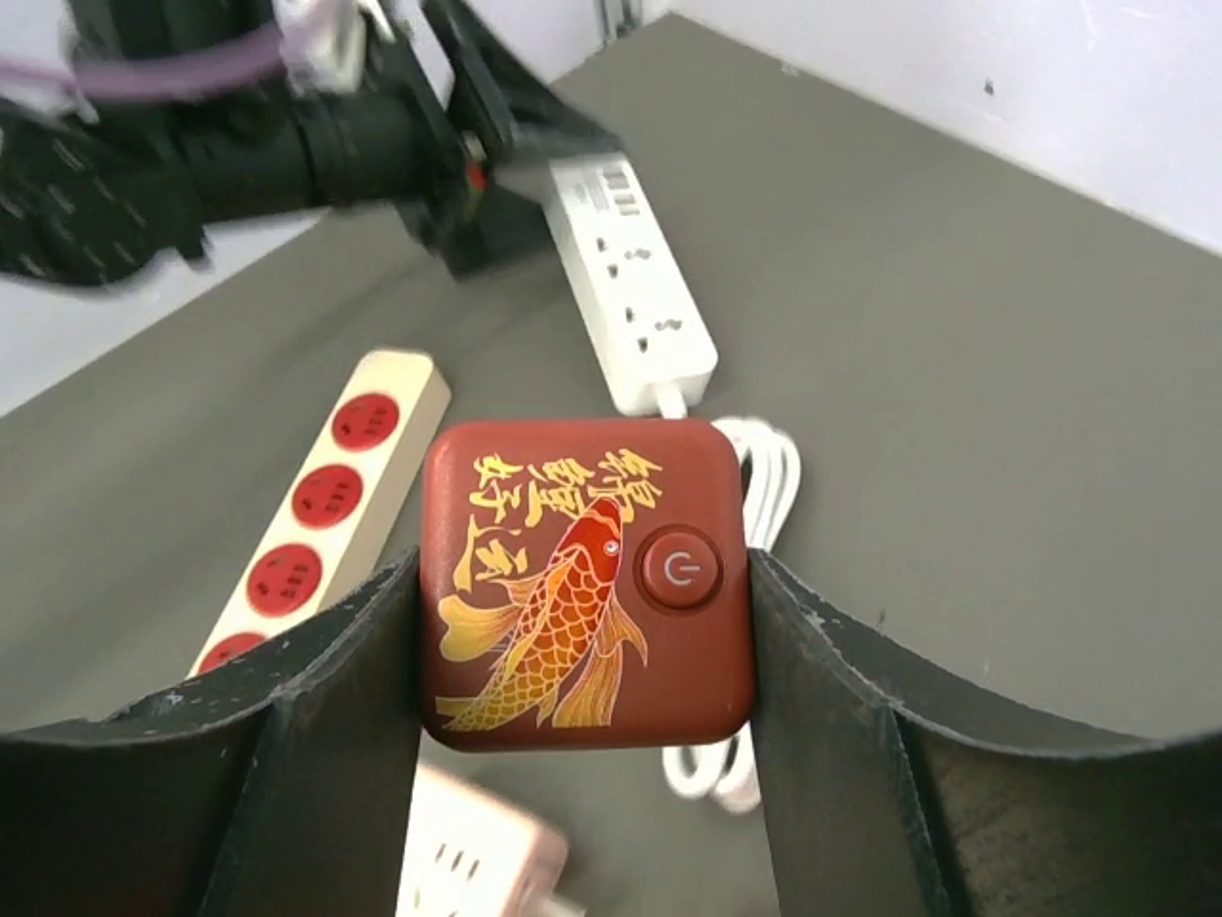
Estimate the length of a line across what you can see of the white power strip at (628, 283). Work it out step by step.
Real size ≈ 5.7 cm
Opposite edges: (577, 302), (677, 266)
Size in pixels = √((677 - 577)² + (302 - 266)²) = 106 px
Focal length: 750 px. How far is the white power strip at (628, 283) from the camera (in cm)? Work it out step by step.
Distance from the camera = focal length · real size / size in pixels = 750 · 5.7 / 106 = 40.3 cm
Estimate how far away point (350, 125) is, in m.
0.34
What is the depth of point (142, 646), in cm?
36.5
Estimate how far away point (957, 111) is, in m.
0.47
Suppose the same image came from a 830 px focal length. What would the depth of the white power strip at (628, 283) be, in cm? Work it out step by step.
Distance from the camera = focal length · real size / size in pixels = 830 · 5.7 / 106 = 44.6 cm
